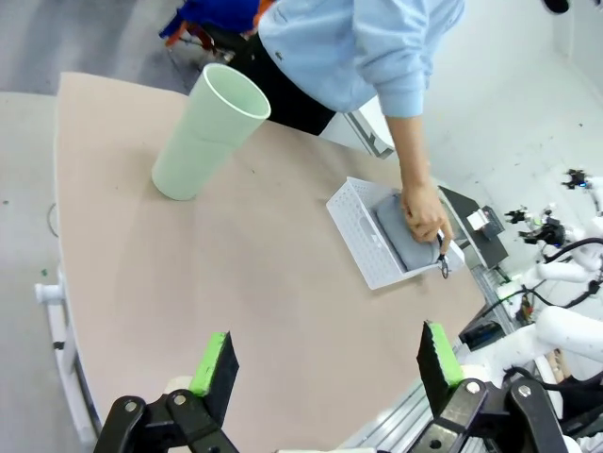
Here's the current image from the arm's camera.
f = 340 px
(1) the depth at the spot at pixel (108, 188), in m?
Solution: approx. 0.355 meters
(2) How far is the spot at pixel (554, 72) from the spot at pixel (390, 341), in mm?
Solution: approx. 3879 millimeters
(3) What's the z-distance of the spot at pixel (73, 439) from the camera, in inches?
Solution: approx. 28.1 inches
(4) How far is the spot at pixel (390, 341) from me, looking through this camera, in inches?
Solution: approx. 21.9 inches
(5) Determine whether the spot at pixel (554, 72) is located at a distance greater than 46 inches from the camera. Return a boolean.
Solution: true
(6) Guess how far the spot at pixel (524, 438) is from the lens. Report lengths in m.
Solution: approx. 0.073 meters
